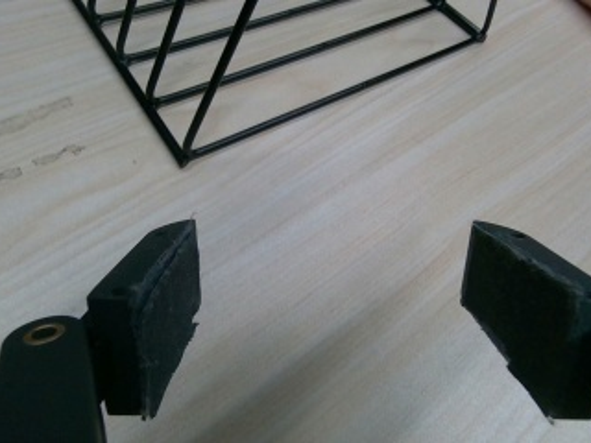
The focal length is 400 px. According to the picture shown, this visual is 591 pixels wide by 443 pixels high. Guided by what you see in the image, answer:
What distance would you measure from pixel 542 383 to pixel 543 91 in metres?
0.202

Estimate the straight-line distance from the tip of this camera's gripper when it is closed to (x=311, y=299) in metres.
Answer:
0.037

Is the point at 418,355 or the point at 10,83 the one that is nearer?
the point at 418,355

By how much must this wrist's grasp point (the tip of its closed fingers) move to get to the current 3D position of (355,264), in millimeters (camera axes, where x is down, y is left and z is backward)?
(10, -12, -39)

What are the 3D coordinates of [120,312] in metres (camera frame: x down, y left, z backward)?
(0.015, 0.028, -0.065)

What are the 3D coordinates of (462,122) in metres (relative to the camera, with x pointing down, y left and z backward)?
(-0.049, -0.083, -0.199)

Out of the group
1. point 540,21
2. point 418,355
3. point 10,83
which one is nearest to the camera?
point 418,355

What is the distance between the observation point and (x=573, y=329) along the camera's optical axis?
0.068 m

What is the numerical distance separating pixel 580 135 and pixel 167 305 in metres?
0.225

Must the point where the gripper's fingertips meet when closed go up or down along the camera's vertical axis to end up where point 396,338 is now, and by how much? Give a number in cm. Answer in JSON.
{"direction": "down", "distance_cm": 3.4}

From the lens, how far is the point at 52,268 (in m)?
0.134

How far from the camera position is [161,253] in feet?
0.260

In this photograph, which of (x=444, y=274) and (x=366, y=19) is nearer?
(x=444, y=274)

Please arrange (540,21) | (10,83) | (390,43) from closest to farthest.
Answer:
(10,83)
(390,43)
(540,21)

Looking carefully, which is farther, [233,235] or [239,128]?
[239,128]

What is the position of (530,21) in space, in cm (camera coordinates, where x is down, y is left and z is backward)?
(-13.0, -15.3, -25.7)

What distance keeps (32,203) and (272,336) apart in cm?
9.9

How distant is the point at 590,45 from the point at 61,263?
1.045 feet

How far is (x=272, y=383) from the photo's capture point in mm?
126

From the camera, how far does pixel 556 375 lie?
0.234 feet

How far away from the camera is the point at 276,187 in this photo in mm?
163

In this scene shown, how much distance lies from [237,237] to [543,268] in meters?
0.102

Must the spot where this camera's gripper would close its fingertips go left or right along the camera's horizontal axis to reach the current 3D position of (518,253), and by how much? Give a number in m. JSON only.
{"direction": "right", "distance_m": 0.035}

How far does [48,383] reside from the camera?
0.054 m

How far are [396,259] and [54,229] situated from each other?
0.126 m

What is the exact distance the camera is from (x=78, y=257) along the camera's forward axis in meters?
0.137

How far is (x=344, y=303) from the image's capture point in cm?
14.3
